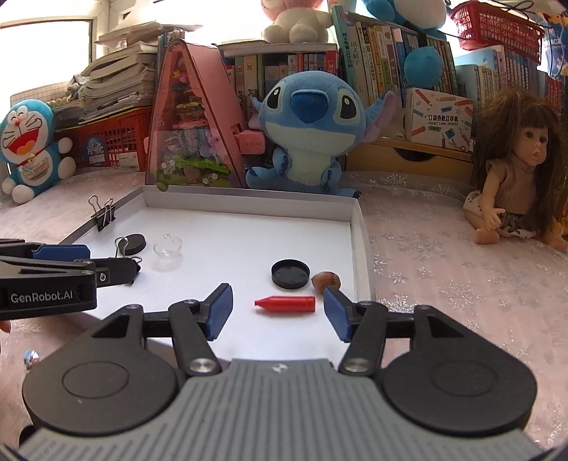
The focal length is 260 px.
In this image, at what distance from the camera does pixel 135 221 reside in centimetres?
31.1

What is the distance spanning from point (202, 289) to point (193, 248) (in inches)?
2.59

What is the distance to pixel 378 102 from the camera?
0.350 metres

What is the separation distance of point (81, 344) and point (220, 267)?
0.186m

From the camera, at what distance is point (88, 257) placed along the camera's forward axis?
17.6 centimetres

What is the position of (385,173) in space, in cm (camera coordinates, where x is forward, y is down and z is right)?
(40.5, -8.6, 17.1)

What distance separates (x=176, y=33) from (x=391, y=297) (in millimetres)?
537

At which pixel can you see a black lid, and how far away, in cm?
(290,274), 22.9 cm

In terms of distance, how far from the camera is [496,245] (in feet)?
0.868

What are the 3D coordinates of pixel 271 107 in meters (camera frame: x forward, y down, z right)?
(0.325, -0.155, -0.012)

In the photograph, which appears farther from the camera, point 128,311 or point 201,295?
point 201,295

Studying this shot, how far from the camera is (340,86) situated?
0.993 feet

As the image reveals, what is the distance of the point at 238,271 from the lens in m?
0.235

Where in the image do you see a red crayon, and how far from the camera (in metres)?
[286, 304], 0.190 metres

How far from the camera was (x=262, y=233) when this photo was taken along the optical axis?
0.290m

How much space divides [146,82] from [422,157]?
52.4cm

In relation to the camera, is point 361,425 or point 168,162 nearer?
point 361,425

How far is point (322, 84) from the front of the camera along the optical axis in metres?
0.296

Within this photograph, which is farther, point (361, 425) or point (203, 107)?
point (203, 107)

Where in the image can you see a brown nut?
(326,280)
